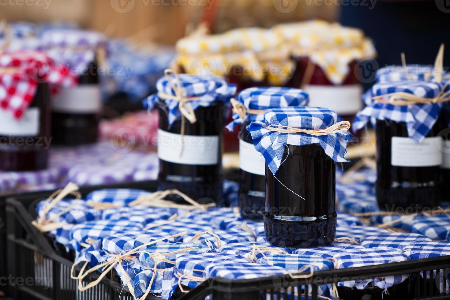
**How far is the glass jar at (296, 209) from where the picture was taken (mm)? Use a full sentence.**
The glass jar at (296, 209) is at a depth of 974 mm.

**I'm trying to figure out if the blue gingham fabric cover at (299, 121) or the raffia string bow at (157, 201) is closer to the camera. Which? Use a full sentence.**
Checking the blue gingham fabric cover at (299, 121) against the raffia string bow at (157, 201), the one with less depth is the blue gingham fabric cover.

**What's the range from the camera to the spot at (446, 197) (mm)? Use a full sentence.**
The estimated depth of the spot at (446, 197) from the camera is 1173 mm.

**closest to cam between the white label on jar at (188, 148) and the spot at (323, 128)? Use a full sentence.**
Of the white label on jar at (188, 148) and the spot at (323, 128), the one in front from the camera's view is the spot at (323, 128).

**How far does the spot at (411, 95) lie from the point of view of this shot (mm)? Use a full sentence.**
The camera is separated from the spot at (411, 95) by 1087 mm.

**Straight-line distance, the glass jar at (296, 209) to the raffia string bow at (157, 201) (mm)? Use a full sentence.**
Measured point to point, the glass jar at (296, 209) and the raffia string bow at (157, 201) are 235 mm apart.

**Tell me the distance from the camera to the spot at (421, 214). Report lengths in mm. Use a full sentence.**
The spot at (421, 214) lies at roughly 1121 mm from the camera.

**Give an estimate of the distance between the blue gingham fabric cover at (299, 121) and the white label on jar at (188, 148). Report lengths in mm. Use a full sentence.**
The straight-line distance between the blue gingham fabric cover at (299, 121) and the white label on jar at (188, 148) is 219 mm.

